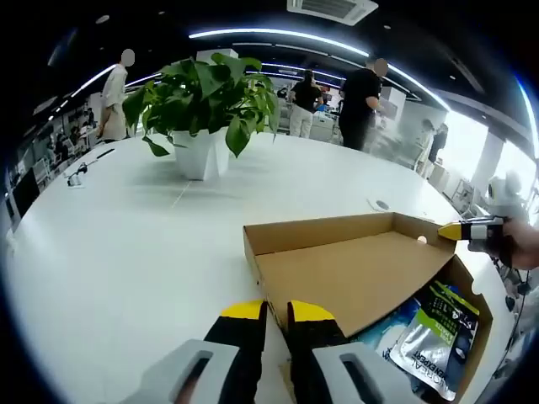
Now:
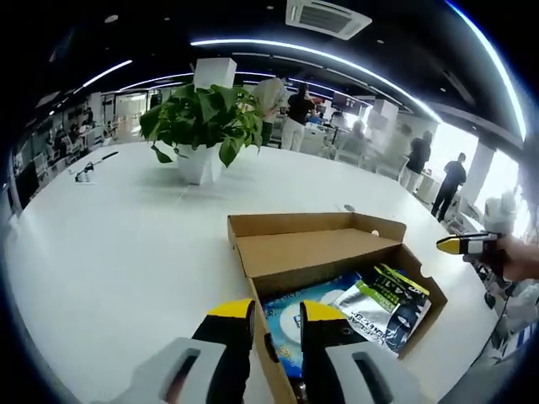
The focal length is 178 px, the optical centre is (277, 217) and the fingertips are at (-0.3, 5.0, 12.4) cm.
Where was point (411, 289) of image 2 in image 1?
[465, 311]
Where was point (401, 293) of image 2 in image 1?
[457, 318]
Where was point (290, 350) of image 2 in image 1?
out of view
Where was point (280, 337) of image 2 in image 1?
out of view
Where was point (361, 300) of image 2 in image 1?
[423, 336]
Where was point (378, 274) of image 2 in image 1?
[434, 296]
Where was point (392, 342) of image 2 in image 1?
[450, 381]
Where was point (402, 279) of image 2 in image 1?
[456, 298]
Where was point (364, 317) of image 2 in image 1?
[426, 358]
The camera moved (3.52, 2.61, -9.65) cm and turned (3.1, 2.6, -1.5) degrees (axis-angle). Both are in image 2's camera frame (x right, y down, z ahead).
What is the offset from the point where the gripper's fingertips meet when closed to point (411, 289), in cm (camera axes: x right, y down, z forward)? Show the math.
Match in image 1: (465, 311)
Lens distortion: too large to triangulate
Estimated depth ≈ 20.9 cm
Right of the camera ≈ 21.7 cm
Down from the camera ≈ 11.7 cm
Offset = (right, down, depth) - fingertips = (21.7, 11.7, 20.9) - (-0.3, 5.0, 12.4) = (22.0, 6.7, 8.5) cm
If I closed now, would that point be between the fingertips? no
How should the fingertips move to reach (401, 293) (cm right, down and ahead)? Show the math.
Match in image 1: (457, 318)
Lens distortion: too large to triangulate
Estimated depth ≈ 20.7 cm
Right of the camera ≈ 19.2 cm
Down from the camera ≈ 11.7 cm
Offset = (right, down, depth) - fingertips = (19.2, 11.7, 20.7) - (-0.3, 5.0, 12.4) = (19.5, 6.7, 8.3) cm
If I closed now, would that point be between the fingertips? no
